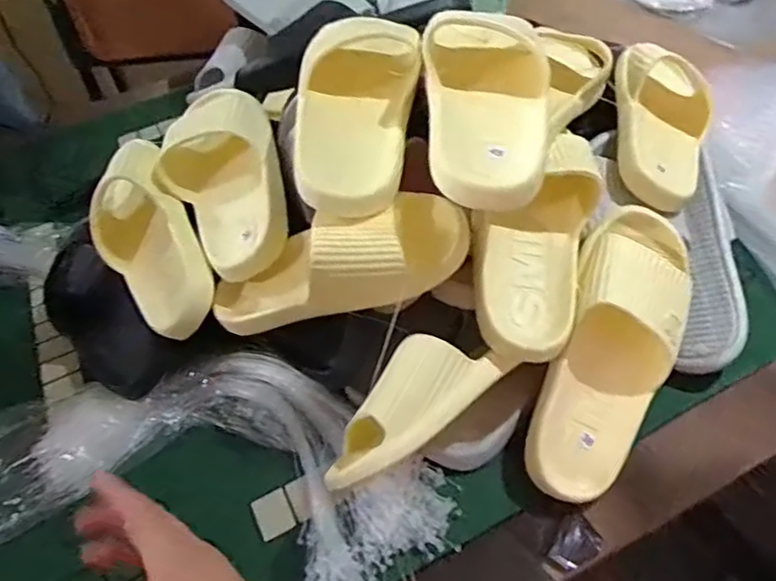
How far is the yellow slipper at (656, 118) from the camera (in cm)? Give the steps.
Opposite edges: (662, 47), (662, 212)
True size parallel to the image plane ≈ 16.6 cm
Apparent size = 212 - 47 = 165 px
Focal length ≈ 640 px
Distance = focal length * true size / apparent size = 640 * 16.6 / 165 = 64.4 cm
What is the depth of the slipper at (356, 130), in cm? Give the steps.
Opposite edges: (370, 17), (335, 218)
True size parallel to the image plane ≈ 18.8 cm
Apparent size = sqrt((370 - 335)^2 + (218 - 17)^2) = 204 px
Distance = focal length * true size / apparent size = 640 * 18.8 / 204 = 59.0 cm
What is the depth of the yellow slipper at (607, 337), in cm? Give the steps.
Opposite edges: (652, 211), (565, 502)
True size parallel to the image plane ≈ 25.8 cm
Apparent size = sqrt((652 - 565)^2 + (502 - 211)^2) = 304 px
Distance = focal length * true size / apparent size = 640 * 25.8 / 304 = 54.3 cm
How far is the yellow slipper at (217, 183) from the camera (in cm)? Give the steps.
Opposite edges: (189, 105), (279, 255)
True size parallel to the image plane ≈ 17.4 cm
Apparent size = sqrt((279 - 189)^2 + (255 - 105)^2) = 175 px
Distance = focal length * true size / apparent size = 640 * 17.4 / 175 = 63.6 cm
